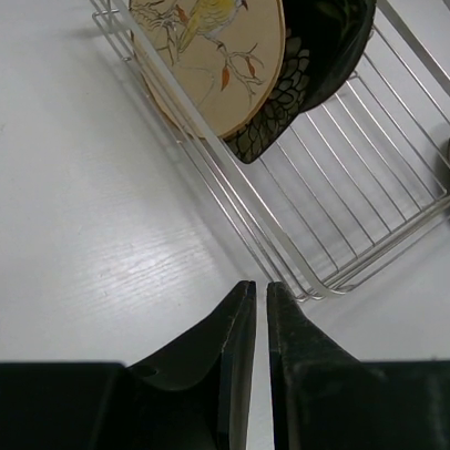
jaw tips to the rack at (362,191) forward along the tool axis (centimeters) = 29.5
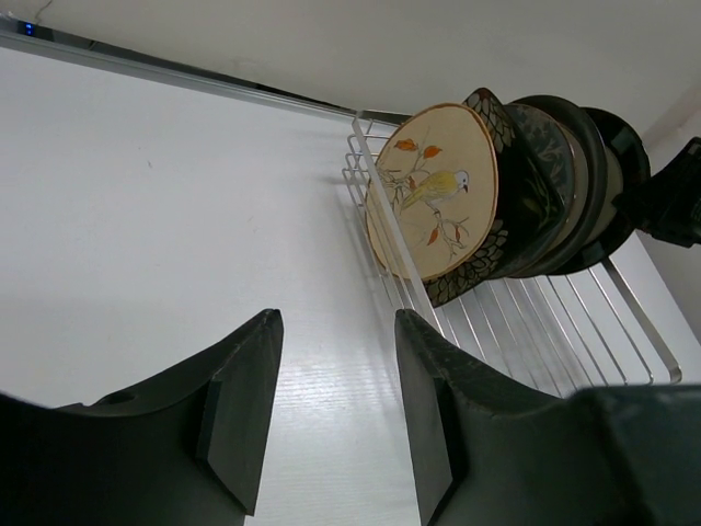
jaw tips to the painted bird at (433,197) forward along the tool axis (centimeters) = 28.2
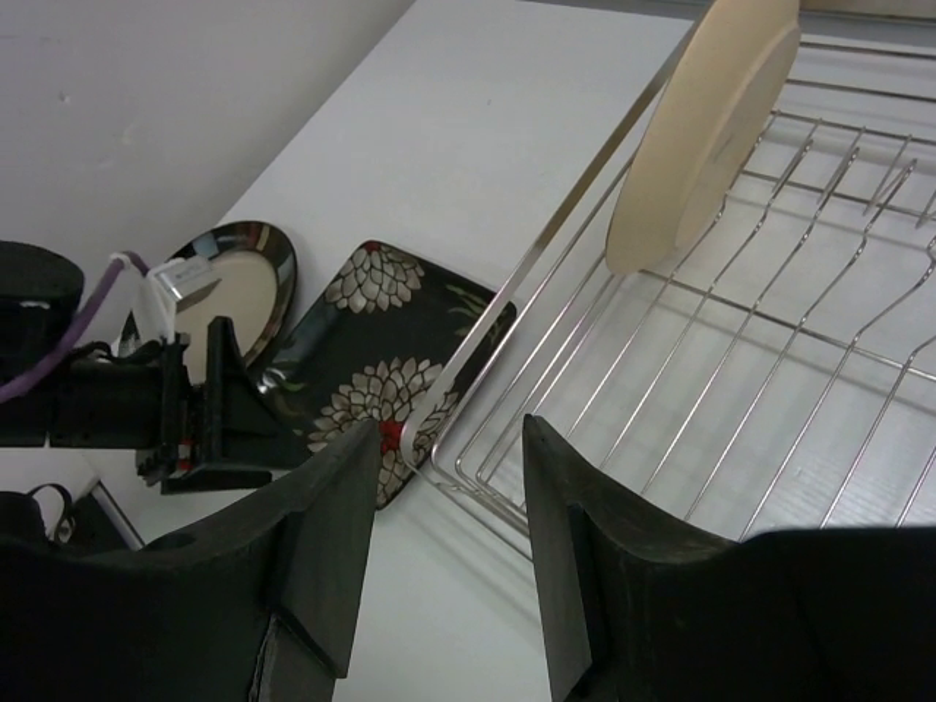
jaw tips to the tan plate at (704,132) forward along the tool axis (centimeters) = 17.5
